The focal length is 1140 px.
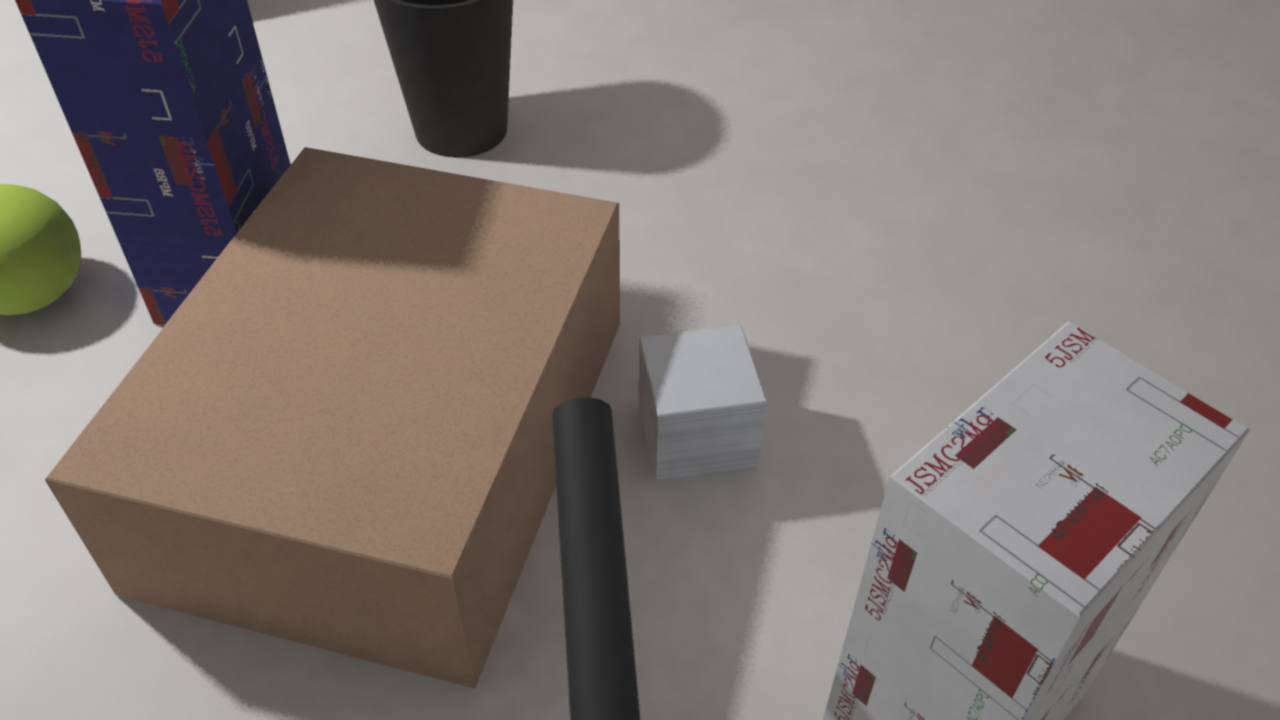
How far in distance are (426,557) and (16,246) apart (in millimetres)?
311

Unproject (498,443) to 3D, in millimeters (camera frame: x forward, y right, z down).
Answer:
(446, -55, 33)

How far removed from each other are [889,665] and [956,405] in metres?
0.219

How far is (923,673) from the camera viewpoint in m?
0.369

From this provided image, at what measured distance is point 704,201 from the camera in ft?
2.234

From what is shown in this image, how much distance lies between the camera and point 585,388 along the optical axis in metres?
0.557

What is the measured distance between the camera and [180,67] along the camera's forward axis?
484mm

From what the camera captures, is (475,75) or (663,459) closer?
(663,459)

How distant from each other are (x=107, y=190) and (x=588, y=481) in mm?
303

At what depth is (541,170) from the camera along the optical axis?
70.0cm

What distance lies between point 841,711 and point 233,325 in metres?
0.296

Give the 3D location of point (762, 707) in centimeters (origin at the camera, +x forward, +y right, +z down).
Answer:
(46.2, 4.9, 14.0)

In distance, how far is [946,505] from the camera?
1.053ft

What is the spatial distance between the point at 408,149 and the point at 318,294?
0.234 m

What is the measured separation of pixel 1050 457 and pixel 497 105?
45.3cm

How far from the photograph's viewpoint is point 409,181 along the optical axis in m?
0.558

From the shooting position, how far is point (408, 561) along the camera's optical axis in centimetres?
40.9

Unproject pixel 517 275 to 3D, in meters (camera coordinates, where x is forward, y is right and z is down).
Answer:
(0.512, -0.055, -0.038)

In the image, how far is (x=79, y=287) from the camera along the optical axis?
2.053 ft

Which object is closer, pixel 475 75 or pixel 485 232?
pixel 485 232

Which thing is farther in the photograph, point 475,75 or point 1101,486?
point 475,75

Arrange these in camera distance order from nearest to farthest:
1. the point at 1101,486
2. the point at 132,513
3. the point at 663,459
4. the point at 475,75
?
the point at 1101,486, the point at 132,513, the point at 663,459, the point at 475,75

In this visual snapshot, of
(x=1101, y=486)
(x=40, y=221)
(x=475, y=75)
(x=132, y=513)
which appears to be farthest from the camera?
(x=475, y=75)
